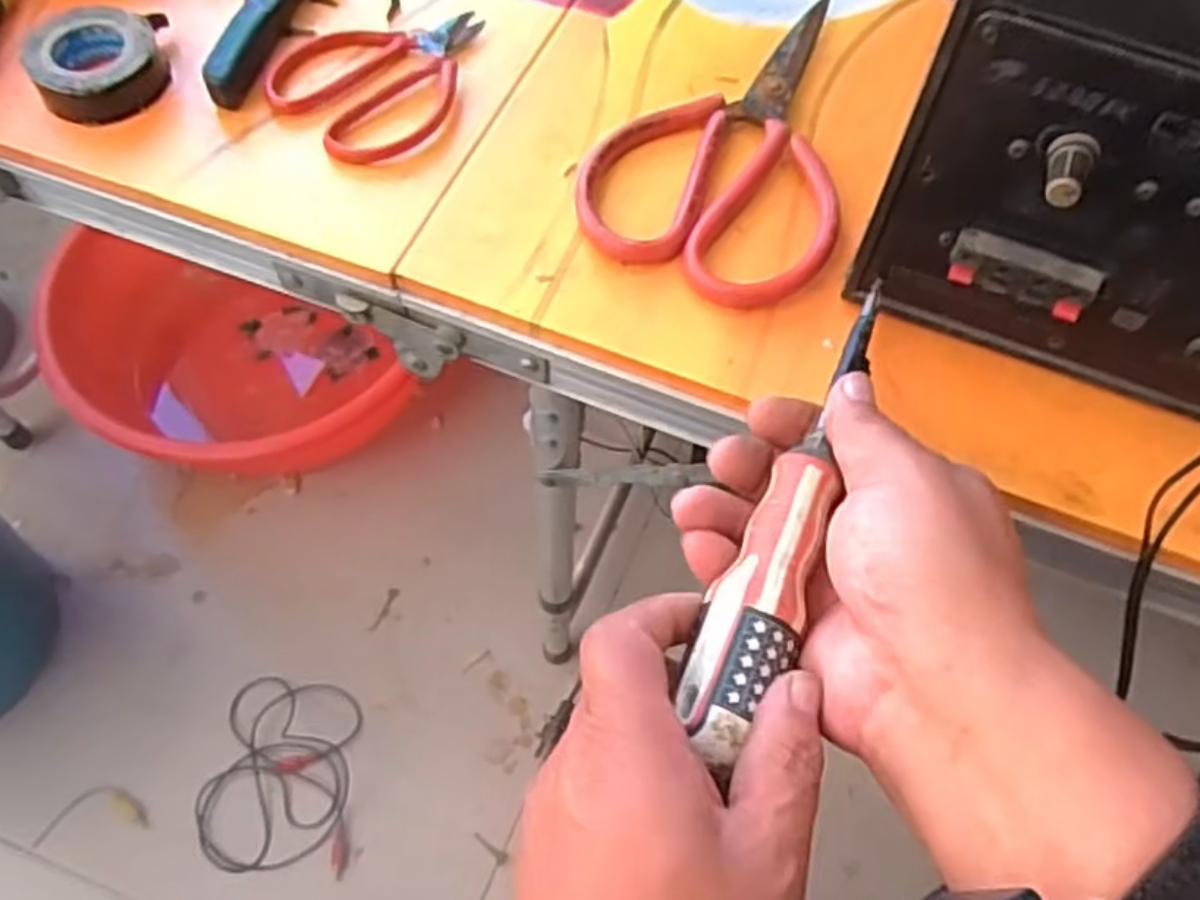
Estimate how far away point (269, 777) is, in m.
0.804
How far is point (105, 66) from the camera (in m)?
0.402
